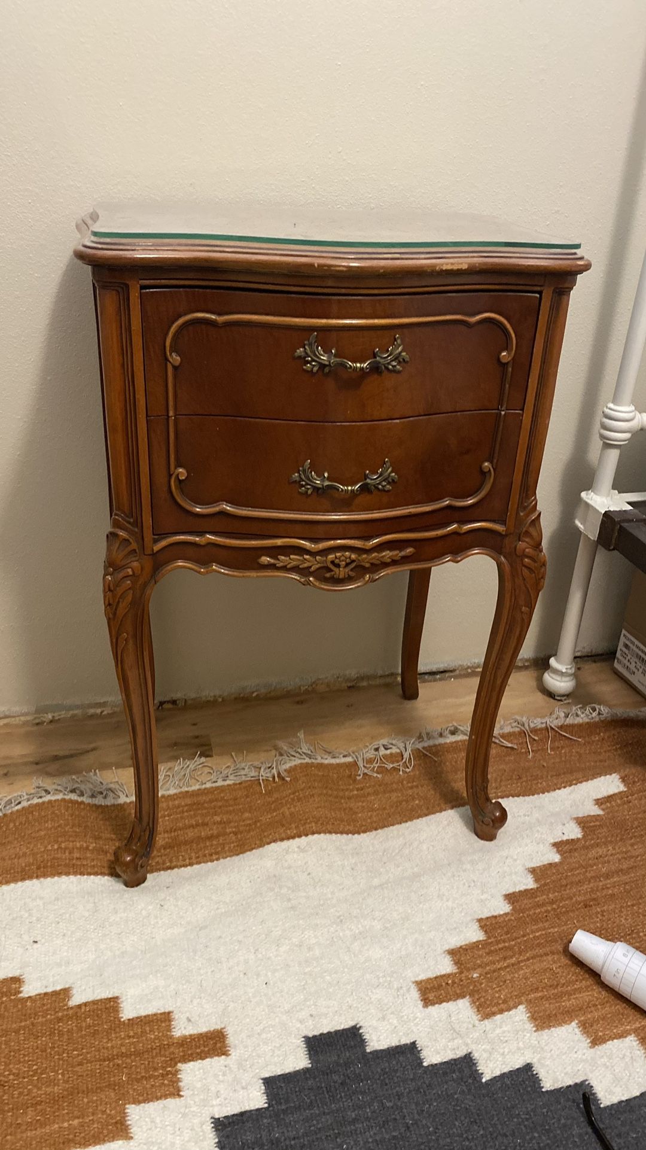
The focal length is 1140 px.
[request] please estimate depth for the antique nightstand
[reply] 106.1 cm
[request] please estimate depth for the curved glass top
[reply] 109.1 cm
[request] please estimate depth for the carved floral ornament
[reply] 112.6 cm
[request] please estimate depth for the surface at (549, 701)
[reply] 168.4 cm
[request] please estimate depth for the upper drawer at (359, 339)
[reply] 103.5 cm
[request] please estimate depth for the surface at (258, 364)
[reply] 103.8 cm
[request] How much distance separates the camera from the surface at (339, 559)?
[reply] 112.6 cm
